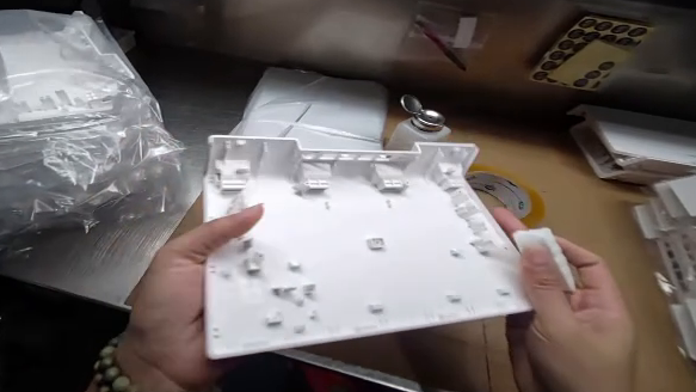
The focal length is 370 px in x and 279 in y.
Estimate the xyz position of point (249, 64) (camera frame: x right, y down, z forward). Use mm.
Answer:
(-191, -337, 667)

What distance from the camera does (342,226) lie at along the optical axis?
28.2 centimetres

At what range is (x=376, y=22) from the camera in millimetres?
588

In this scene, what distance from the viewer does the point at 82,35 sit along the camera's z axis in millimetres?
310

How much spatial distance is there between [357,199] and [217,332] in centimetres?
14.4

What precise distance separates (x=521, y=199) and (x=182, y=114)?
1.640 ft

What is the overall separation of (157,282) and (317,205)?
12.0 cm

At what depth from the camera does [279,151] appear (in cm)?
26.4

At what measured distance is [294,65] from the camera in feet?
2.145

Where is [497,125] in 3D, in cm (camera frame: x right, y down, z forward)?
(27.0, -16.9, 69.2)

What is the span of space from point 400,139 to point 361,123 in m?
0.085

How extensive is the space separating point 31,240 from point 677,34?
2.835 feet

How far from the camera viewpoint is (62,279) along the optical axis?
38.0cm

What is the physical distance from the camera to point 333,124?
546 millimetres

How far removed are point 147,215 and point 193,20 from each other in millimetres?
530

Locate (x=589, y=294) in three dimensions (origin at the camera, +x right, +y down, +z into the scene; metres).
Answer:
(0.154, 0.078, 0.297)

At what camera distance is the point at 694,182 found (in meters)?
0.492

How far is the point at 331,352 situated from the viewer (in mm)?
392
